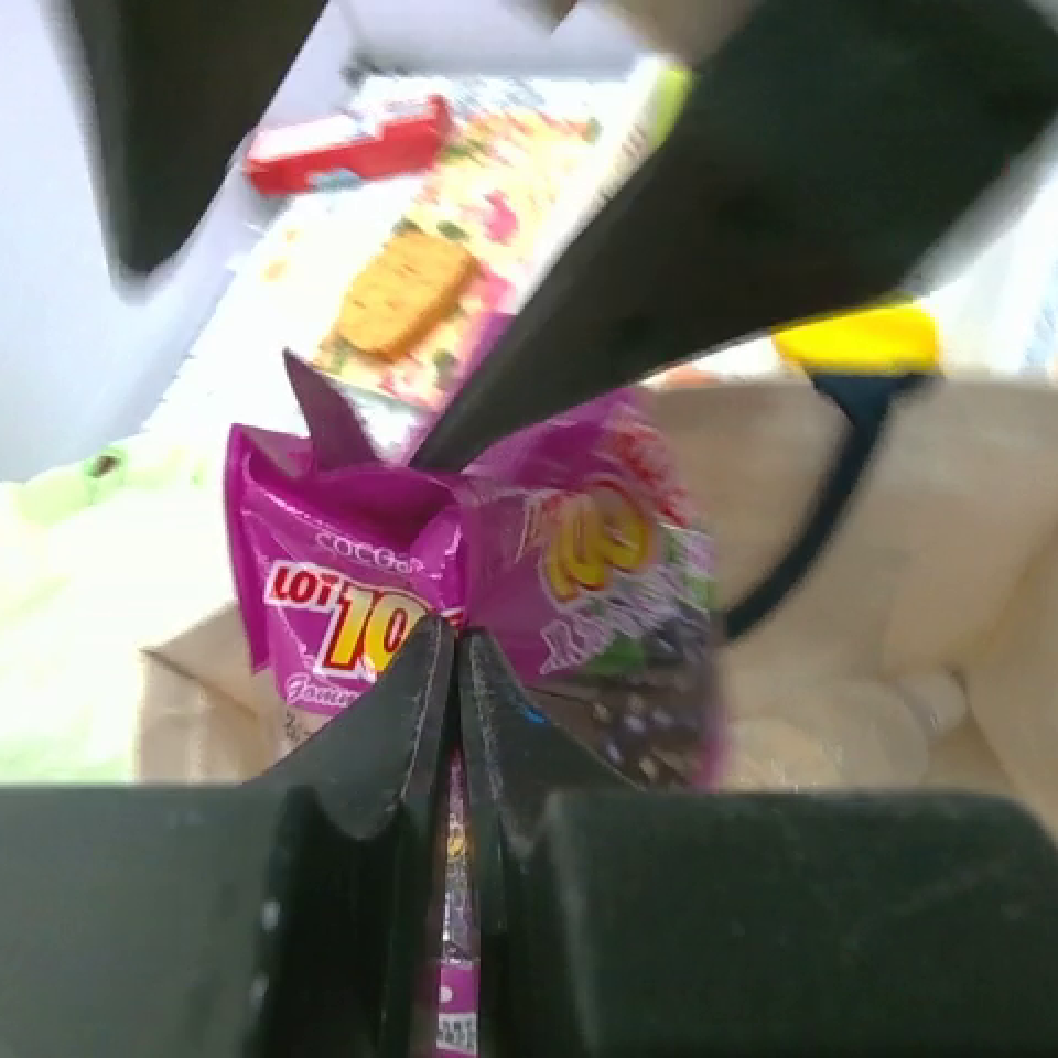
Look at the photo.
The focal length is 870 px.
In pixel coordinates with the origin at the top-left and y increasing downward, which has the smaller y value: the purple snack packet at (525, 574) or the brown biscuit?
Answer: The brown biscuit
A graduated filter darkens the photo progressively toward its top edge. Which of the purple snack packet at (525, 574) or the brown biscuit gets darkened more?
Answer: The brown biscuit
In a depth map coloured red for near and blue for far, would the purple snack packet at (525, 574) be bluer than the brown biscuit?
Answer: No
If this were one lens of a stereo pair, which would show the larger disparity between left and right images: the purple snack packet at (525, 574) or the brown biscuit?
Answer: The purple snack packet
